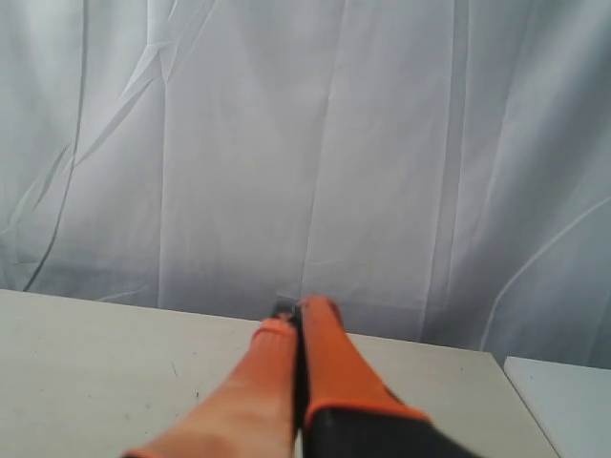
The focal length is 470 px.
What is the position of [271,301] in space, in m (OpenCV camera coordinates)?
(-0.058, 0.162, 0.830)

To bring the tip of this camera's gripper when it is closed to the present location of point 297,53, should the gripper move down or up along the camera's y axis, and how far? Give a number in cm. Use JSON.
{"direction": "up", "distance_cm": 25.8}

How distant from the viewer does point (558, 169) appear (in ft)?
2.436

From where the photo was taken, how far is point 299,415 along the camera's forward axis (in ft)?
0.331

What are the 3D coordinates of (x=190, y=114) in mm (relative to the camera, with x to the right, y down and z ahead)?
(-174, -144, 721)

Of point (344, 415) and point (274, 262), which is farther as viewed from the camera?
point (274, 262)

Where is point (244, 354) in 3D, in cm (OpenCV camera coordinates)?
(-8.5, 20.7, 67.4)

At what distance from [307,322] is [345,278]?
0.722 meters

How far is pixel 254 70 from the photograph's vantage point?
696 millimetres

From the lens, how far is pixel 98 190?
765 mm

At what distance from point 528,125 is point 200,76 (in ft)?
1.639

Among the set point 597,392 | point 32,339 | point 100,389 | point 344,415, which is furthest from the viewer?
point 597,392

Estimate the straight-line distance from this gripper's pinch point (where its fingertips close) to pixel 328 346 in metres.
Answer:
0.030

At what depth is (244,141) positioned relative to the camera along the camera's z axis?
73.3 centimetres

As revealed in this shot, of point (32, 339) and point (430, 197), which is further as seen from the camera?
point (430, 197)

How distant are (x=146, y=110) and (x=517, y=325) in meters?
0.726

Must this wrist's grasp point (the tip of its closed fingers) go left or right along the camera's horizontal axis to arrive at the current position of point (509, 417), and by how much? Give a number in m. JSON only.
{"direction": "right", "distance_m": 0.275}

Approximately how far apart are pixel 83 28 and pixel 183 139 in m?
0.207

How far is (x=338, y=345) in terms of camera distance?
0.092 m

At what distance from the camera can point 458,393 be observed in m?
0.667

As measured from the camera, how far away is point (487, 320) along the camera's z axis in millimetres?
839

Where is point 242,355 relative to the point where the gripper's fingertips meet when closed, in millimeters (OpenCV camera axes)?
(-88, 176, 552)

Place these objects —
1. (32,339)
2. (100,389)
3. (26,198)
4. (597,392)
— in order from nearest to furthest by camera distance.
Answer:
(100,389)
(32,339)
(597,392)
(26,198)

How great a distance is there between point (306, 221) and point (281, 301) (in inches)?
6.27

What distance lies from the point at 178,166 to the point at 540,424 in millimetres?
635

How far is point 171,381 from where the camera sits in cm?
60.1
